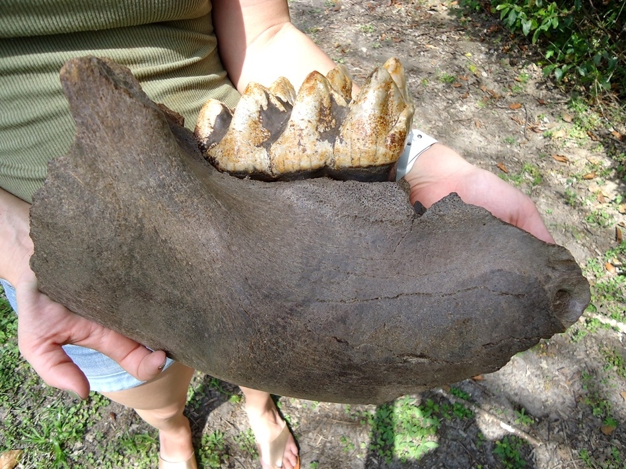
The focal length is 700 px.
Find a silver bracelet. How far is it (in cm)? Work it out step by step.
Position in the image: (413, 152)
Opposite edges: (395, 179), (425, 134)
Size in the image = sqrt((425 - 395)**2 + (179 - 134)**2) = 54 px
Actual size ~ 4.7 cm
Depth = focal length * actual size / size in the image = 700 * 4.7 / 54 = 60.9 cm
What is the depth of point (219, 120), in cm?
51.6
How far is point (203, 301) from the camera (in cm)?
46.7
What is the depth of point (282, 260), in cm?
46.3
